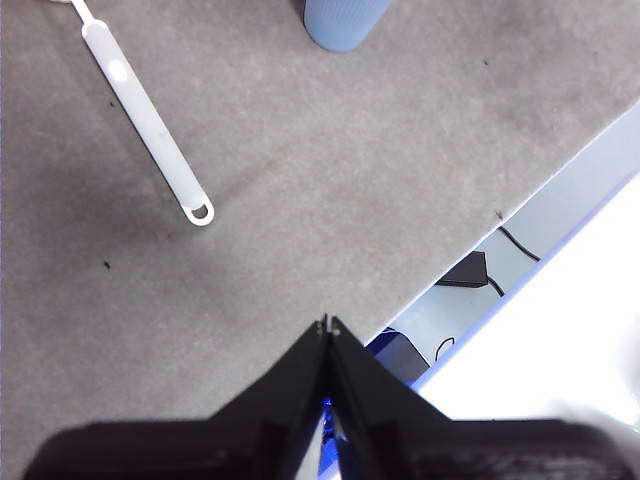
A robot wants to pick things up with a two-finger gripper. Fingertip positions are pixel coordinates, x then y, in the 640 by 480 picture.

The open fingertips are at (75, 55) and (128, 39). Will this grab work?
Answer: No

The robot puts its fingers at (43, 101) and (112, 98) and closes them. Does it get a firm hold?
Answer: No

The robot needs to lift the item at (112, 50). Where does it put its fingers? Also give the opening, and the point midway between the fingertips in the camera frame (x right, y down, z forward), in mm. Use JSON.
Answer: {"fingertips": [[116, 126], [169, 108]], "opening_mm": 40, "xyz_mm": [-134, -90, 332]}

